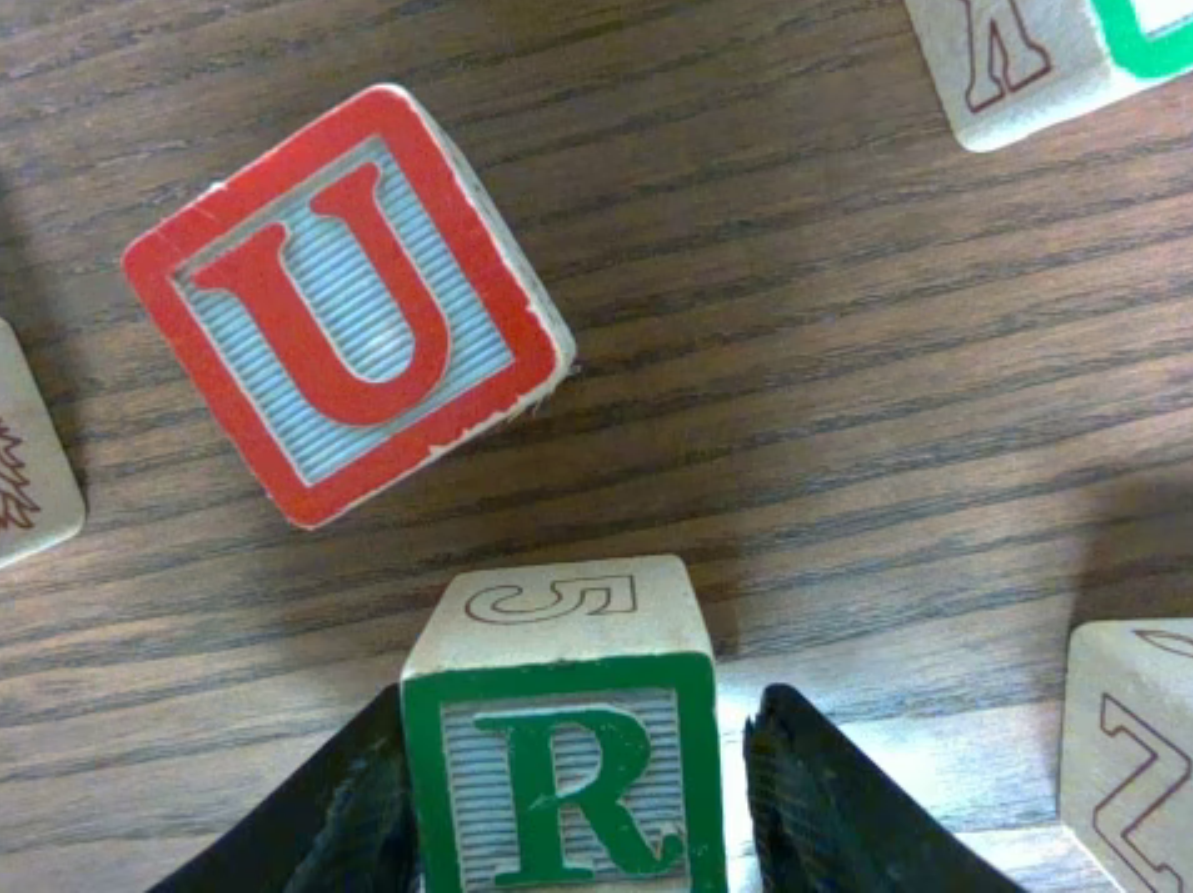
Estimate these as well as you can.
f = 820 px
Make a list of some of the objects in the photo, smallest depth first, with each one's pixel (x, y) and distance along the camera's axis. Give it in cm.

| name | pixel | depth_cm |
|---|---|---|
| red letter block | [351, 306] | 7.0 |
| white wooden toy block | [561, 731] | 7.5 |

